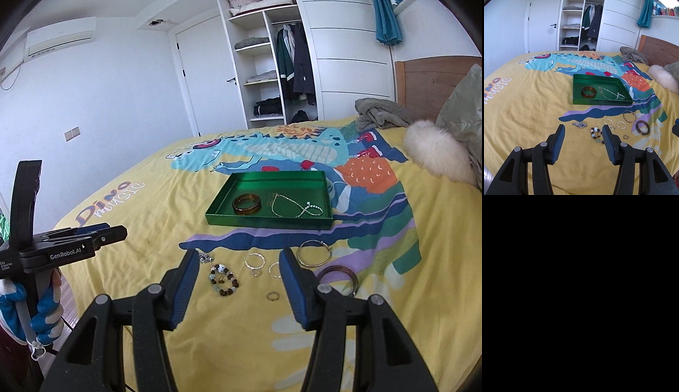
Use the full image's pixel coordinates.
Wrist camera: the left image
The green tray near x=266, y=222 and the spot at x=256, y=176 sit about twenty-three centimetres from each other.
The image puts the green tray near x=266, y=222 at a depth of forty-two centimetres.
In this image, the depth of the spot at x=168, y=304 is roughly seven centimetres.
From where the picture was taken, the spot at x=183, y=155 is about one hundred six centimetres away.
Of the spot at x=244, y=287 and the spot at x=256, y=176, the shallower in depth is the spot at x=244, y=287.
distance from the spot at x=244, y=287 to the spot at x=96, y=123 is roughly two hundred six centimetres
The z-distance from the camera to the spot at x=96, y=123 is one hundred forty centimetres.
